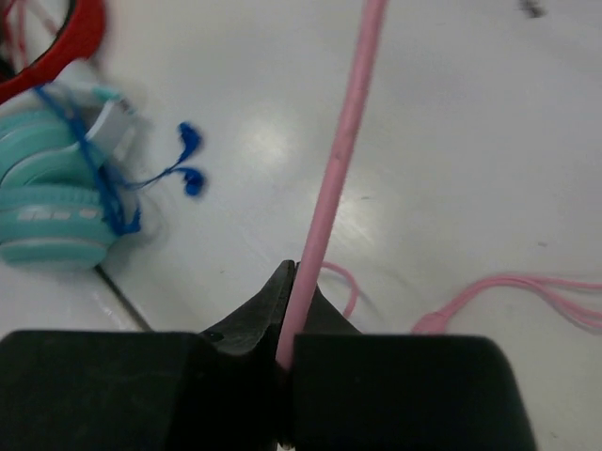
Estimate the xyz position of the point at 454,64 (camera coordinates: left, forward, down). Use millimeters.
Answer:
(-112, 282, -122)

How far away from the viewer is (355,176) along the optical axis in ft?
0.93

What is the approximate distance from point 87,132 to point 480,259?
0.31m

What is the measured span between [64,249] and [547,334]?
33.1 cm

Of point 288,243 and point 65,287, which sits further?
point 65,287

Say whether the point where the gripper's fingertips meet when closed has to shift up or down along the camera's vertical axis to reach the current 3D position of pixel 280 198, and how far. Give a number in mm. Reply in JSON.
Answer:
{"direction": "up", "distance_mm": 38}

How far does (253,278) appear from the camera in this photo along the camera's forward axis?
11.15 inches

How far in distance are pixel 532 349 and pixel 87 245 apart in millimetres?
315

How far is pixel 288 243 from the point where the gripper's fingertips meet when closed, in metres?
0.13

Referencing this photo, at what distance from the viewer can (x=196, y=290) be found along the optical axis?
0.954ft

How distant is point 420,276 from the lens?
26.0cm

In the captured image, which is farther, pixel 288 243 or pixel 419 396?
pixel 288 243

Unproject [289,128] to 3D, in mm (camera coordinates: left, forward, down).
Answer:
(16, 299, -77)

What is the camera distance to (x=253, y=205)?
29.4 centimetres

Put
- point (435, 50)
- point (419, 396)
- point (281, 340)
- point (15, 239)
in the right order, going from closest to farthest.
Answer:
point (419, 396), point (281, 340), point (15, 239), point (435, 50)

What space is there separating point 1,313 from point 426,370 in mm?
405

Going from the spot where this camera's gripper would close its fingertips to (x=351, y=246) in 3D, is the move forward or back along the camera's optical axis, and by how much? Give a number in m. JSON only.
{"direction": "forward", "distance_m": 0.124}

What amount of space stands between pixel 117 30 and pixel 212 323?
294 millimetres

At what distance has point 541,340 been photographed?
0.783 ft

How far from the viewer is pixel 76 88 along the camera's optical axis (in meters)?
0.30

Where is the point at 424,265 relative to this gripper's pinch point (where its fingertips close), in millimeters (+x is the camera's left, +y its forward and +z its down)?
(-87, 112, 11)

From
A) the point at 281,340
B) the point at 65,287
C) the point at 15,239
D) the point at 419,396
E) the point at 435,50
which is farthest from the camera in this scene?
the point at 65,287

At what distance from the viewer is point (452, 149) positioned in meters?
0.27

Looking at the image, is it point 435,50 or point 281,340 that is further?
point 435,50

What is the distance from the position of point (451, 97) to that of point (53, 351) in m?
0.30

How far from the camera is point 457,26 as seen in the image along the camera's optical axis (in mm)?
287

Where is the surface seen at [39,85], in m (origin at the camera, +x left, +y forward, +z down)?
(0.234, 0.316, -0.120)
